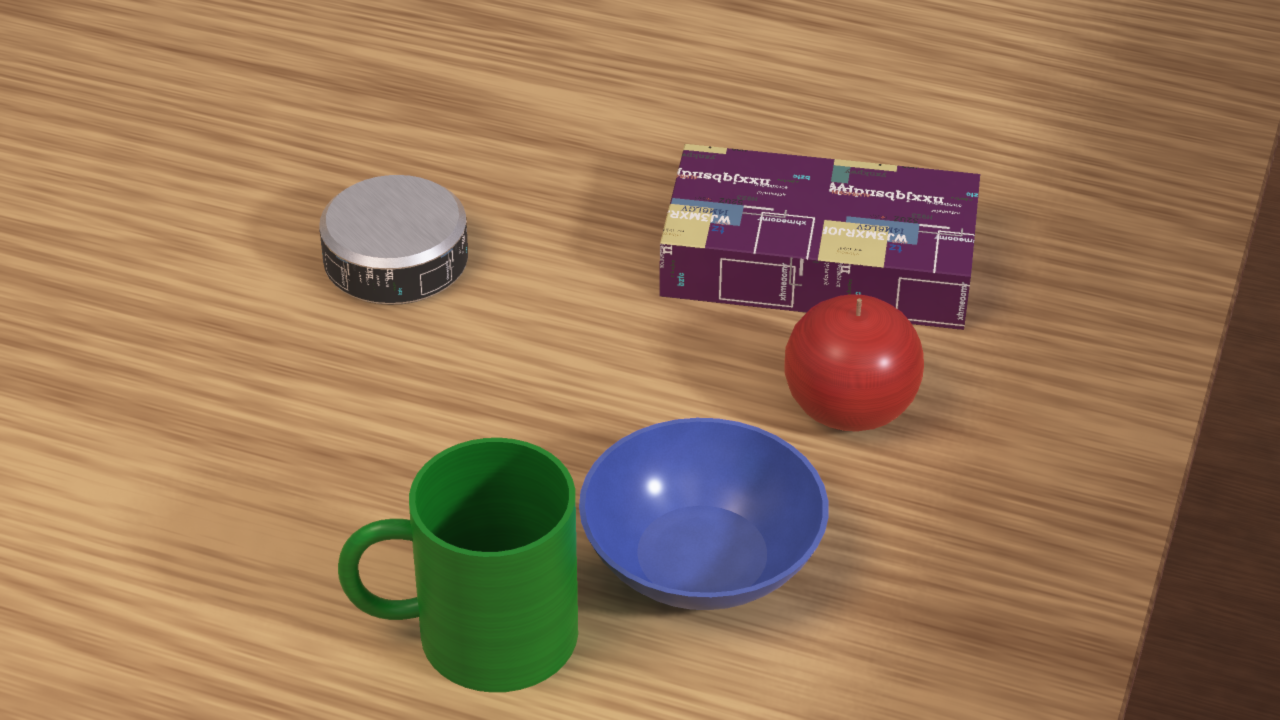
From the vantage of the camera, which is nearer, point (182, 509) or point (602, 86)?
point (182, 509)

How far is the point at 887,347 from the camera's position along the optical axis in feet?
4.068

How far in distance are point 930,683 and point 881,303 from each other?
0.219 metres

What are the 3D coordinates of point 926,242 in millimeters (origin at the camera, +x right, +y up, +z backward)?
(163, 67, -1338)

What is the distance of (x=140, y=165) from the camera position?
4.775 feet

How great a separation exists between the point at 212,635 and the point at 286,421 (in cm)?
15.5

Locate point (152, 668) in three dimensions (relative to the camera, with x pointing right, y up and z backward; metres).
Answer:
(-0.240, -0.152, -1.157)

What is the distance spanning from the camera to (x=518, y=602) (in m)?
1.106

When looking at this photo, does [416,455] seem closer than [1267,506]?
Yes

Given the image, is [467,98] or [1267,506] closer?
[467,98]

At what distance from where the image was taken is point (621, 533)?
1210mm

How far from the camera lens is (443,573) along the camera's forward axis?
1.099 m

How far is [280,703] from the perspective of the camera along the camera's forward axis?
1.141 m

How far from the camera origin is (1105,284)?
54.15 inches

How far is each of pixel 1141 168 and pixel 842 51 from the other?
21.7 centimetres

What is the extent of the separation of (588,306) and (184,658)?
330 mm

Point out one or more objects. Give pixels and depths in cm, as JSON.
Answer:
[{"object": "box", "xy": [819, 233], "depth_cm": 134.4}, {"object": "mug", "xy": [477, 594], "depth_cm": 110.0}]

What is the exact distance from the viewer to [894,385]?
1242 mm
